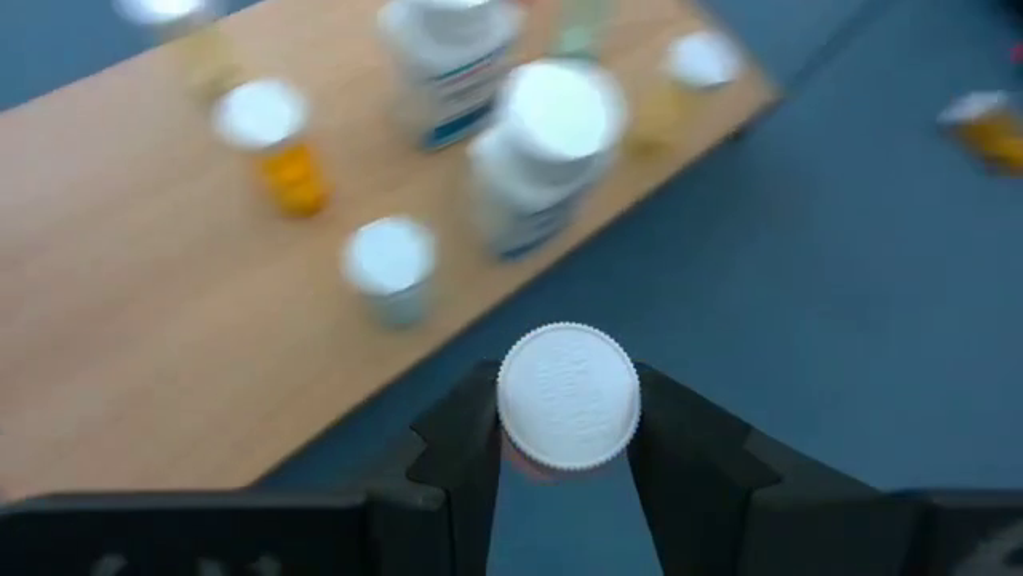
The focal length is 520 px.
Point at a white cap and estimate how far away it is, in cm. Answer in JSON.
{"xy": [566, 376], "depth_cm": 9.1}
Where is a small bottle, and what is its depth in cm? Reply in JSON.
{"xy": [261, 112], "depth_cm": 17.6}
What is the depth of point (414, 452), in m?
0.067
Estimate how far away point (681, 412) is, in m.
0.080
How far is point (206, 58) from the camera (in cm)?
20.9
